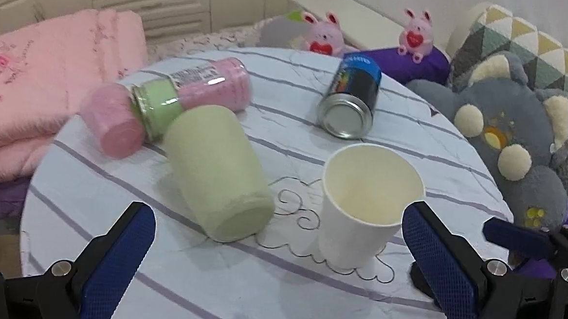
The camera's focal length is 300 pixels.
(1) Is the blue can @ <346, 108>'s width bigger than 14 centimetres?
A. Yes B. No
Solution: B. No
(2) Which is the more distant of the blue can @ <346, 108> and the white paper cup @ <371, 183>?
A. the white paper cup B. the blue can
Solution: B. the blue can
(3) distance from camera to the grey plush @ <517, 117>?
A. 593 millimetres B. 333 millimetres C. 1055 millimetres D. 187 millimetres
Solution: A. 593 millimetres
